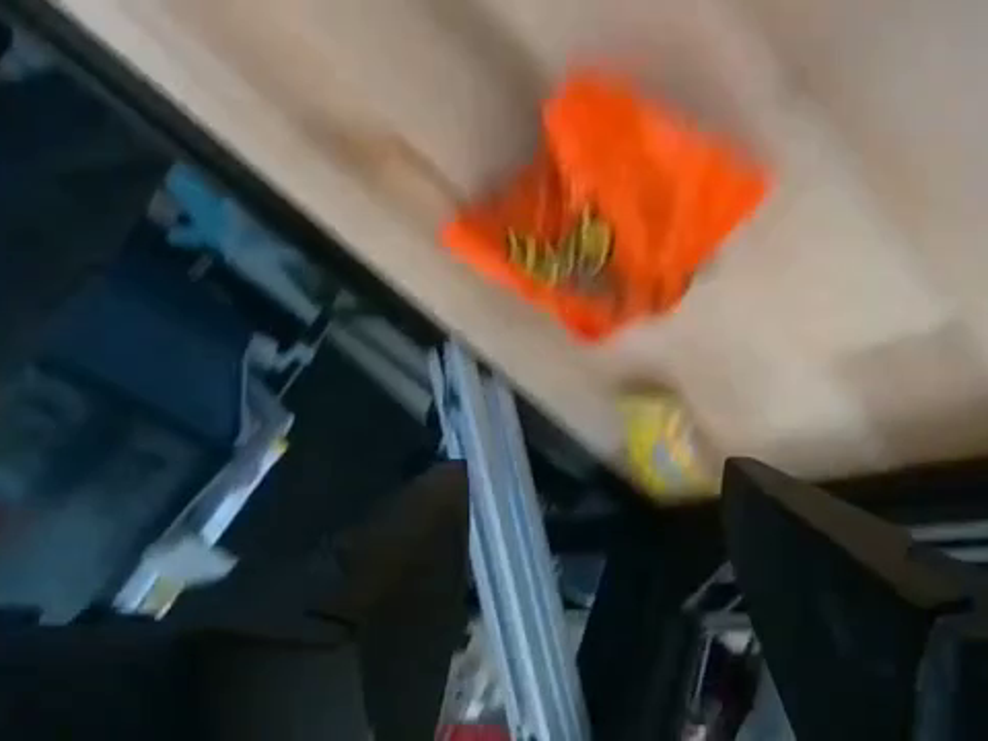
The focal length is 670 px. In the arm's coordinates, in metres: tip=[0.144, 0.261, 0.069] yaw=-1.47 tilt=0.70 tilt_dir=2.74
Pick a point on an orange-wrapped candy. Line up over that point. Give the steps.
Orange-wrapped candy: pixel (600, 196)
Spot straight below the gripper: (704, 255)
Gap right in the image ≈ -0.022 m
Gap up in the image ≈ 0.015 m
Image right, in the arm's axes = (cos(yaw), sin(yaw)) = (cos(-1.47), sin(-1.47)) = (0.101, -0.995)
Image up, in the arm's axes = (-sin(yaw), cos(yaw)) = (0.995, 0.101)
Move = gap right * image right + gap up * image up = -0.022 * (0.101, -0.995) + 0.015 * (0.995, 0.101) = (0.013, 0.023) m
Goal = tip + move = (0.144, 0.261) + (0.013, 0.023) = (0.157, 0.284) m
Length of the move = sqrt(0.013^2 + 0.023^2) = 0.026 m
Already lined up (within 0.02 m)? 0.026 >= 0.02, so no
